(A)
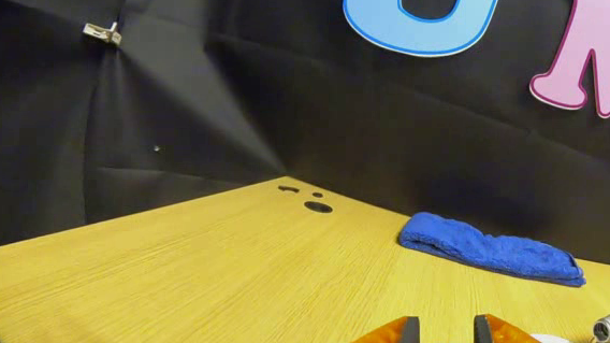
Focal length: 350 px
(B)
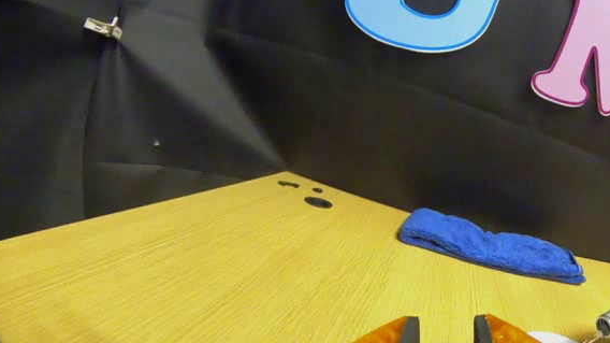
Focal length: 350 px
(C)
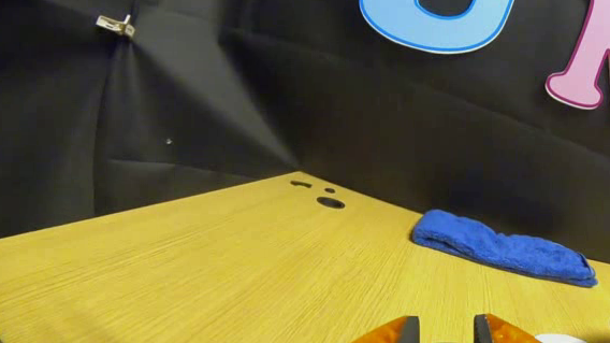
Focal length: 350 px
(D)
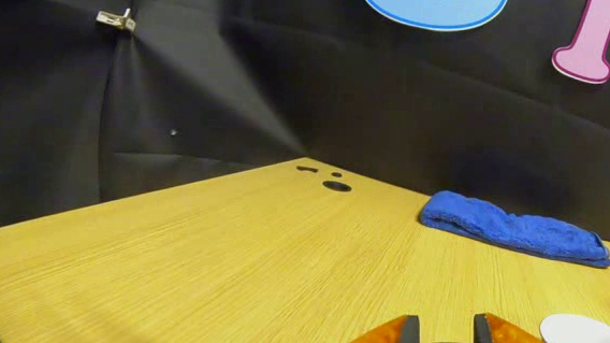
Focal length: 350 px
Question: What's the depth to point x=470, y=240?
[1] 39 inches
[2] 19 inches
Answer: 2

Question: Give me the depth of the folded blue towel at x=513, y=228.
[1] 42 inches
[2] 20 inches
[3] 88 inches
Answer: 2

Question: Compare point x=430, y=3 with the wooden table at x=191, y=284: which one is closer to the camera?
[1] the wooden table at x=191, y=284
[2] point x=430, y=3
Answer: 1

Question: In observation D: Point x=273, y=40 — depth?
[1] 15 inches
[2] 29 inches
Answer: 2

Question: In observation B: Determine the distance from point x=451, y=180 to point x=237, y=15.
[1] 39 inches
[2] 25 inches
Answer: 2

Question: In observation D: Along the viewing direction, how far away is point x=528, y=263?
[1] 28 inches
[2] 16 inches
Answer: 2

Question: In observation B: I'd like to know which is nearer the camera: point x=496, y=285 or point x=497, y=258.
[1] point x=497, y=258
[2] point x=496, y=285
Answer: 2

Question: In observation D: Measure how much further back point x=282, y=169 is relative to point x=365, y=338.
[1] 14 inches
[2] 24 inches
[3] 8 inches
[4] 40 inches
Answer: 2

